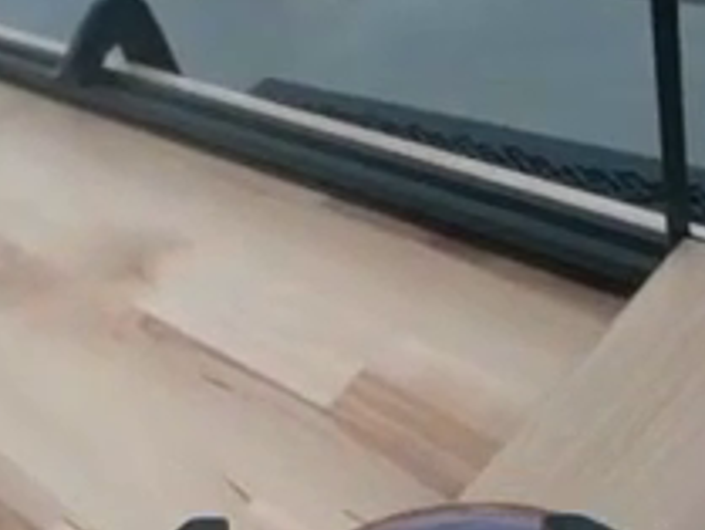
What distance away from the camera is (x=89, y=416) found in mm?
443

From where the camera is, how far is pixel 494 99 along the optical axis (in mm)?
2090

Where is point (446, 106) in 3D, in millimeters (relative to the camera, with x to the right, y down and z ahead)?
(172, -293, 2115)

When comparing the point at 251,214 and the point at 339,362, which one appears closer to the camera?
the point at 339,362

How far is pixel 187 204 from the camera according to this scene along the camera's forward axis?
0.54 metres

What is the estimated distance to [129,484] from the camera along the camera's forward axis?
40.9 centimetres

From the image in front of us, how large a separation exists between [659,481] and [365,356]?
0.504 ft

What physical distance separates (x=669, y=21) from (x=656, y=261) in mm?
107

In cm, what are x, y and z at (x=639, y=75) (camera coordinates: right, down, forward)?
(50.1, -32.8, 200.9)

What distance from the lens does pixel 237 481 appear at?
0.40m

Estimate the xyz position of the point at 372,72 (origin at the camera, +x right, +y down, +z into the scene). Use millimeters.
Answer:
(36, -385, 2279)

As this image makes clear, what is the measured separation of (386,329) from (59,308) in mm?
167

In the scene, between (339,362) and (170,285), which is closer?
(339,362)

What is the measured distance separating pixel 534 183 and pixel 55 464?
0.22 metres

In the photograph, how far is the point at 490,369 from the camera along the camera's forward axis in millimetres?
400

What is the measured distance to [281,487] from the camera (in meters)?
0.39

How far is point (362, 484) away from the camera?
377 mm

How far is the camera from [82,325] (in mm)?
490

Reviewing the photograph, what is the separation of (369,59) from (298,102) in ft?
4.31

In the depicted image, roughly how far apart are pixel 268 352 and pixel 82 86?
0.27 m

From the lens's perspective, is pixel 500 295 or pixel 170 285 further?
pixel 170 285
